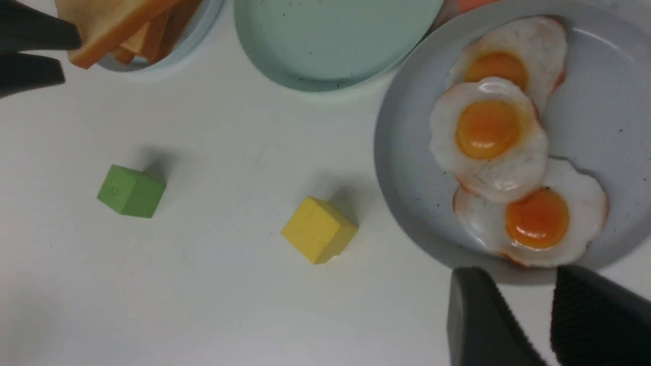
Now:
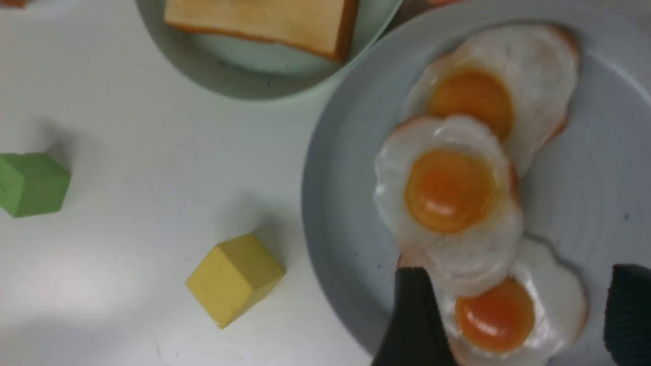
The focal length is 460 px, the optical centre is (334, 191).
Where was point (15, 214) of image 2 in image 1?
[121, 212]
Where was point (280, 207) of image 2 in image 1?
[351, 177]
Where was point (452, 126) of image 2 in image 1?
[486, 82]
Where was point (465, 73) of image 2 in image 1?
[489, 52]
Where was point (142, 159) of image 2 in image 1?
[231, 161]
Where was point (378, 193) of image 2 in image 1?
[434, 142]
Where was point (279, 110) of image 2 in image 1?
[348, 105]
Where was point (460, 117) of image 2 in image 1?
[490, 77]
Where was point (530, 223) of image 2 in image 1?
[552, 148]
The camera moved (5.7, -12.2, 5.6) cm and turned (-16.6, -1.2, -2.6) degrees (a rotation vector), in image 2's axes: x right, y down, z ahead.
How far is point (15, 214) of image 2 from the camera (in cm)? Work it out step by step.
Match in image 1: (121, 212)
Lens distortion: small
Without the rotation = (121, 212) rotated by (16.6, 1.2, 2.6) degrees = (128, 67)
Parallax in y = 67 - 214 = -147 px
Pixels from centre = 67 - 191 = -124 px
Depth = (focal length × move down - pixels from centre × move ahead) / parallax = (460 × (-12.2) - (-124) × 5.6) / (-147) = (-5612 - (-694.4)) / (-147) = -4917.6 / (-147) = 33.5 cm
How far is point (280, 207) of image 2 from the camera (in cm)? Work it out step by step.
Match in image 1: (351, 177)
Lens distortion: small
Without the rotation = (351, 177) rotated by (16.6, 1.2, 2.6) degrees = (366, 40)
Parallax in y = 40 - 207 = -167 px
Pixels from centre = 40 - 191 = -151 px
Depth = (focal length × move down - pixels from centre × move ahead) / parallax = (460 × (-12.2) - (-151) × 5.6) / (-167) = (-5612 - (-845.6)) / (-167) = -4766.4 / (-167) = 28.5 cm
